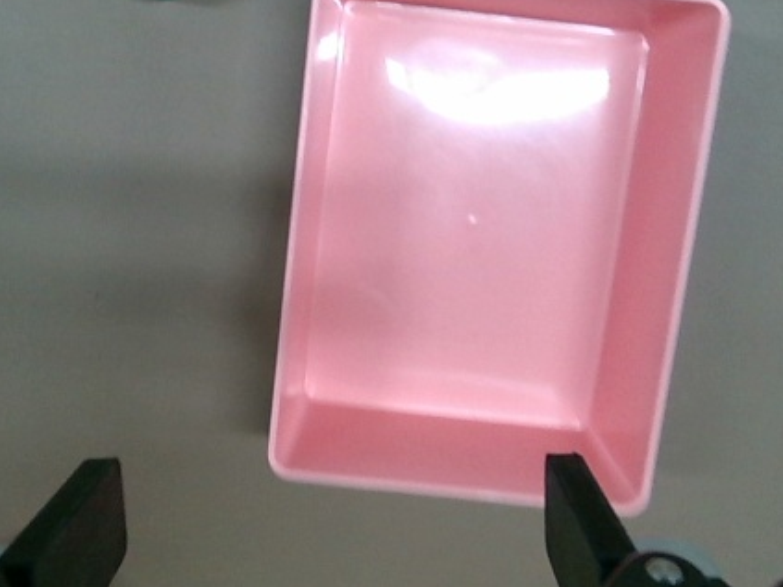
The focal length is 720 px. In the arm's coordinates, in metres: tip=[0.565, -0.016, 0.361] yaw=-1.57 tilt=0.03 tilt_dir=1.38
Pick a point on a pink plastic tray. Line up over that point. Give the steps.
Pink plastic tray: at (671, 219)
Going straight down, the gripper lands at: (375, 231)
Gap right in the picture ≈ 0.190 m
Gap up in the picture ≈ 0.017 m
Picture right, in the arm's axes = (cos(yaw), sin(yaw)) = (cos(-1.57), sin(-1.57)) = (0.001, -1.000)
Picture up, in the arm's axes = (-sin(yaw), cos(yaw)) = (1.000, 0.001)
Move = gap right × picture right + gap up × picture up = 0.190 × (0.001, -1.000) + 0.017 × (1.000, 0.001) = (0.017, -0.190) m
Target = tip + move = (0.565, -0.016) + (0.017, -0.190) = (0.582, -0.206) m
Length of the move = √(0.017² + (-0.190)²) = 0.191 m
Lined up to begin with (within 0.02 m)? 0.191 ≥ 0.02, so no
